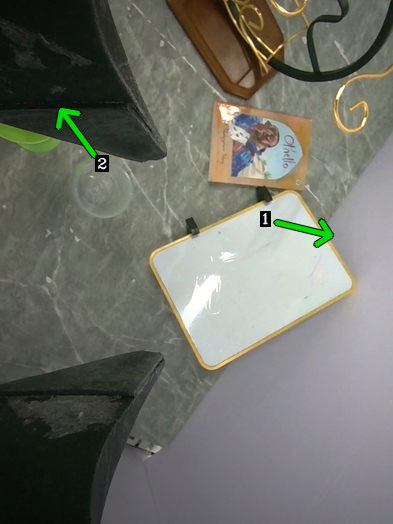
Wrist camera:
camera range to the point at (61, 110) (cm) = 10
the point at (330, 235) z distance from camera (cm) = 65
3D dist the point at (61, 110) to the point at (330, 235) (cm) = 63
